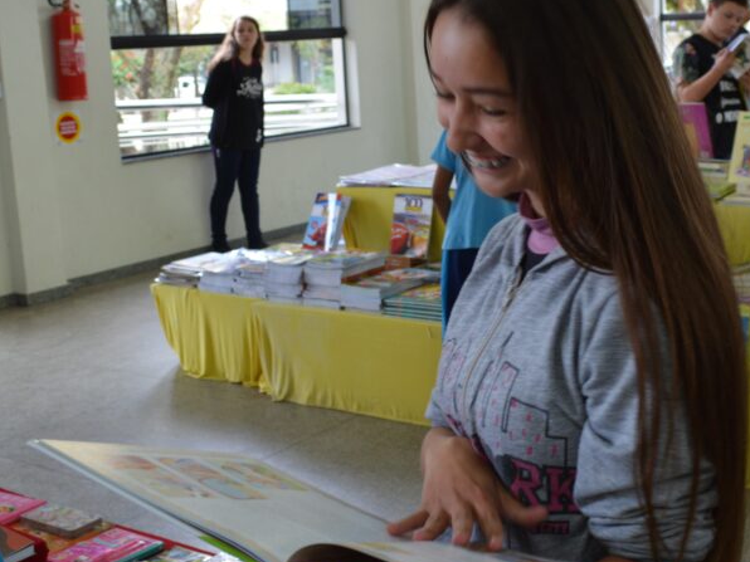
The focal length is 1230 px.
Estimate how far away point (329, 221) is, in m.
6.02
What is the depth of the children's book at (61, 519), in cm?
213.1
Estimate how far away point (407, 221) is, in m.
5.63
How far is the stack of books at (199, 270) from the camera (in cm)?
544.9
